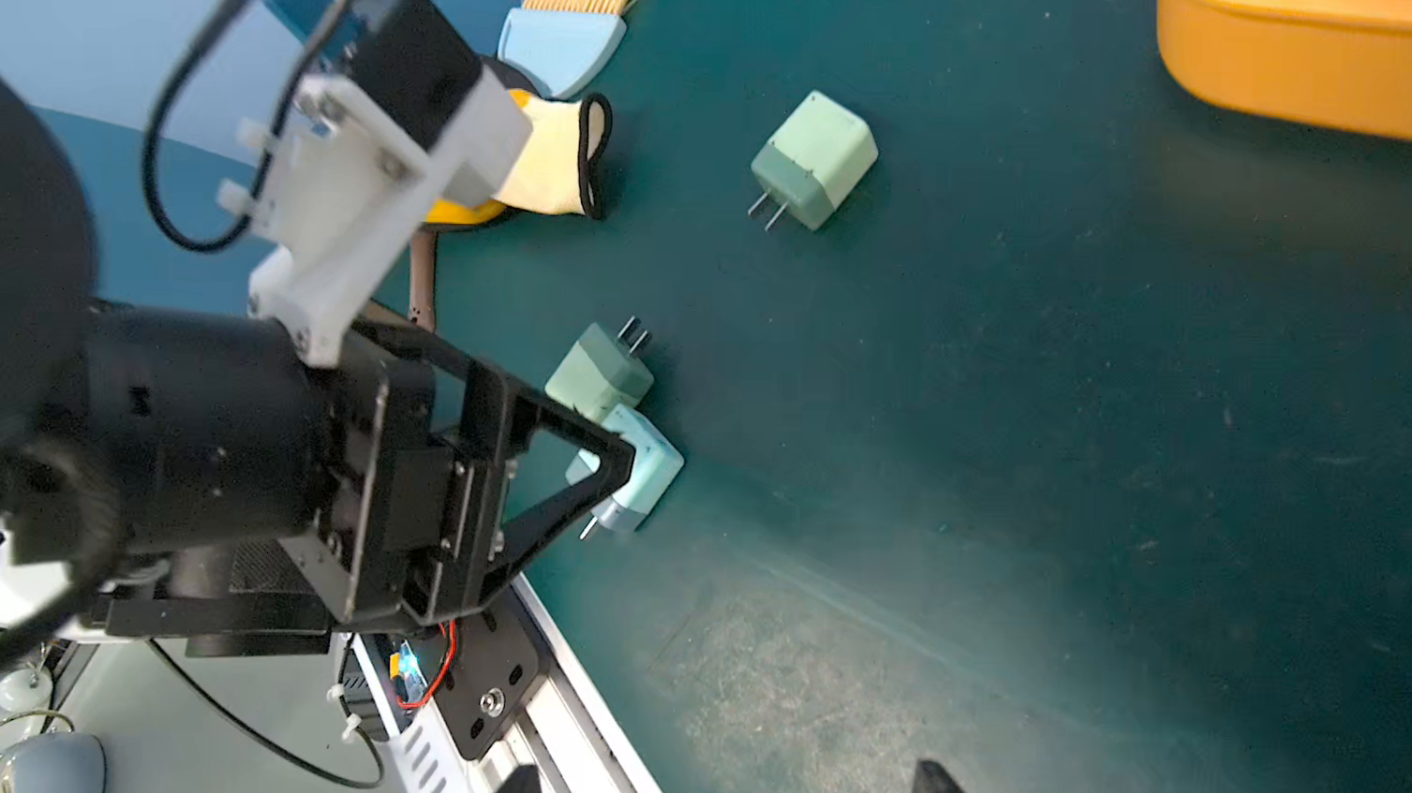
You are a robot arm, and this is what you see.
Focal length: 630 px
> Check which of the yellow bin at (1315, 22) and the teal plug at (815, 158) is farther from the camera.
the teal plug
